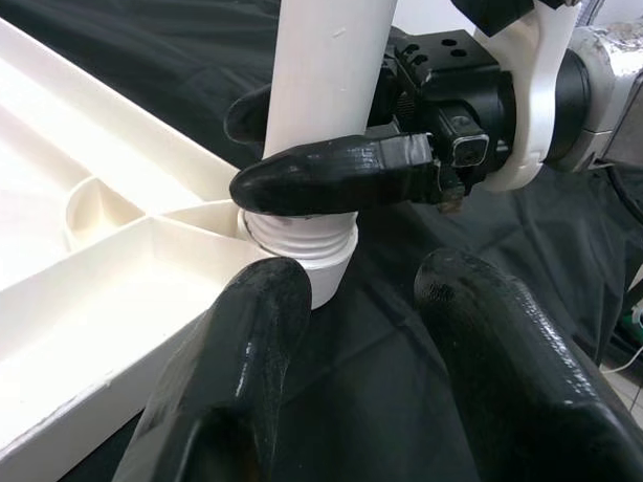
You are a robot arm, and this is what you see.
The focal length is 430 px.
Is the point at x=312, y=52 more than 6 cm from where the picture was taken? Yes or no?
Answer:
yes
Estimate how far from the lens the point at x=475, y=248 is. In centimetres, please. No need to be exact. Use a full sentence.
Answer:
The point at x=475, y=248 is at a depth of 25 cm.
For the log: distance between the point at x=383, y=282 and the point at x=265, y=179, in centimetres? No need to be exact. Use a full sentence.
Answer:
The vector from the point at x=383, y=282 to the point at x=265, y=179 has a length of 10 cm.
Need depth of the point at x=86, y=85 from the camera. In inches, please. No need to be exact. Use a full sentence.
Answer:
Along the camera's viewing axis, the point at x=86, y=85 is 9 in out.
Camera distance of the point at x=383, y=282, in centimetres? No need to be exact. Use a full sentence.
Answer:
The depth of the point at x=383, y=282 is 21 cm.
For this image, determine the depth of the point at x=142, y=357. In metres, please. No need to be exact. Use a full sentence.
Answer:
From where the picture was taken, the point at x=142, y=357 is about 0.13 m away.
